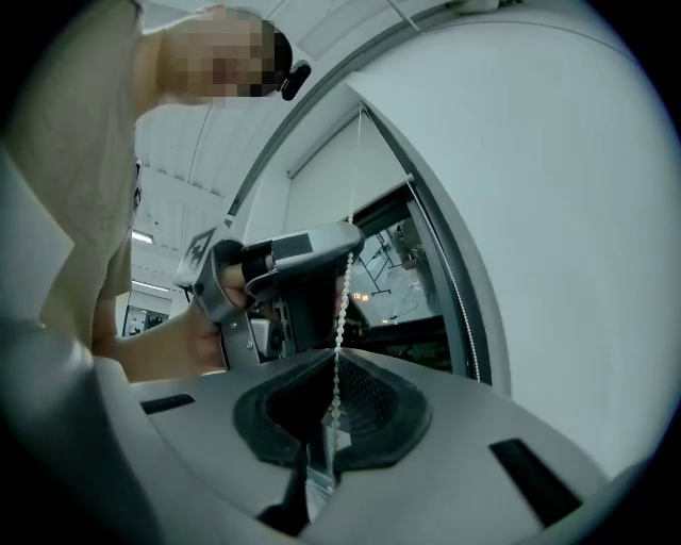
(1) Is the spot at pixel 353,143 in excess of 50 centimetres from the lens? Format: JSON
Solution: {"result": true}
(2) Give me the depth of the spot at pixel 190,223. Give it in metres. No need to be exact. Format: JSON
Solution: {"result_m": 1.84}
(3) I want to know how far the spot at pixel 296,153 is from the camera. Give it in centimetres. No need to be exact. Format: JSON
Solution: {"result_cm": 103}
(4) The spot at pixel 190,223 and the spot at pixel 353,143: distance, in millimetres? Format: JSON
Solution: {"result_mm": 2514}
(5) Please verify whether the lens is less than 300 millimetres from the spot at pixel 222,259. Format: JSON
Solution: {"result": true}
